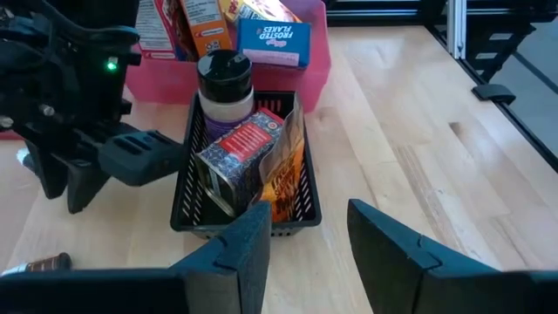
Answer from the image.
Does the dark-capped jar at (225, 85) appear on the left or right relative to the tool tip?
left
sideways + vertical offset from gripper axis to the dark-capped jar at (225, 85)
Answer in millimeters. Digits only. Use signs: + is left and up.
(+54, +34)
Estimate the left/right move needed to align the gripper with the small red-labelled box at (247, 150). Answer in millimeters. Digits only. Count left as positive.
+39
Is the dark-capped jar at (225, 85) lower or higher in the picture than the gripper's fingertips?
higher
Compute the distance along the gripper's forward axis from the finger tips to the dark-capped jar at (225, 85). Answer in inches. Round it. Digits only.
5
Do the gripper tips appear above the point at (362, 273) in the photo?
yes
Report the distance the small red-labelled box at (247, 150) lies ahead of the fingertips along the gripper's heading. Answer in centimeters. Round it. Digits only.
12
